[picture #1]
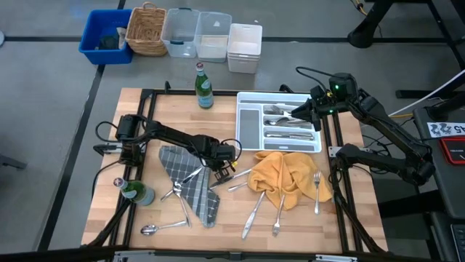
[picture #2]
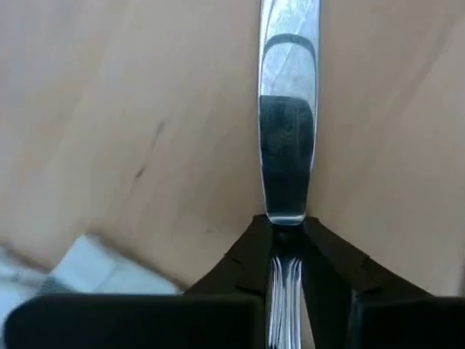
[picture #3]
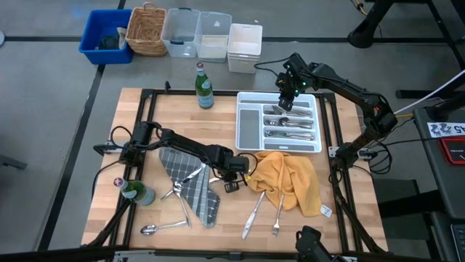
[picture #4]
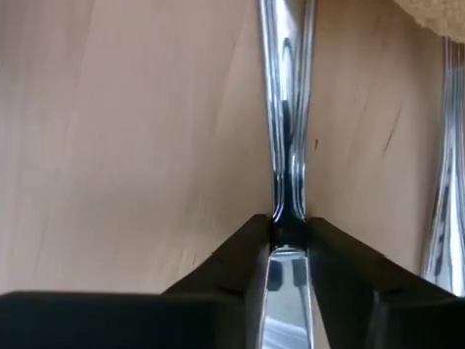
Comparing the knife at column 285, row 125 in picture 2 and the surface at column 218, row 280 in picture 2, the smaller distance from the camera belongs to the surface at column 218, row 280 in picture 2.
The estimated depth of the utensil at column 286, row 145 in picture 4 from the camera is 0.085m.
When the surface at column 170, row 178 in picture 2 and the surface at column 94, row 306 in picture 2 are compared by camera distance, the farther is the surface at column 170, row 178 in picture 2.
